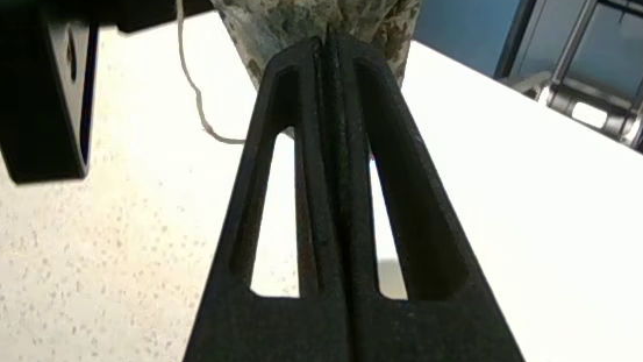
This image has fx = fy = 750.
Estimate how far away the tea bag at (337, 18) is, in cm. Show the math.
Actual size ≈ 3.7 cm
Edges: (223, 25), (419, 14)
Size in pixels = √((419 - 223)² + (25 - 14)²) = 196 px
Distance from the camera = focal length × actual size / size in pixels = 750 × 3.7 / 196 = 14.2 cm
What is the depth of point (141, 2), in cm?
19.1
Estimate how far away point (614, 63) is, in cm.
155.3
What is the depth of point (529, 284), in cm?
49.3
